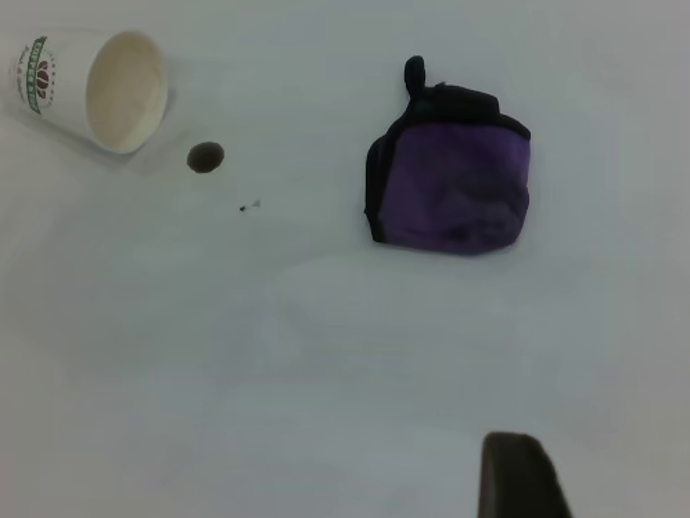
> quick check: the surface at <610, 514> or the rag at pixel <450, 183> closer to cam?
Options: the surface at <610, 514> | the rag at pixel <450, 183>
the surface at <610, 514>
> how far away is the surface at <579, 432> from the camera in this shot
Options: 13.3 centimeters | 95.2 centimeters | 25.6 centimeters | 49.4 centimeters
49.4 centimeters
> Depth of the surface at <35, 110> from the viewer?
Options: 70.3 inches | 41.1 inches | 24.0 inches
24.0 inches
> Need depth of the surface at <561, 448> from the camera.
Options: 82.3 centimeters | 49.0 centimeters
49.0 centimeters
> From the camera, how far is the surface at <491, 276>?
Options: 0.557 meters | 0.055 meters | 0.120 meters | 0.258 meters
0.557 meters
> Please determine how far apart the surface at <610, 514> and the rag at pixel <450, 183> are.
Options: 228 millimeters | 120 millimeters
228 millimeters
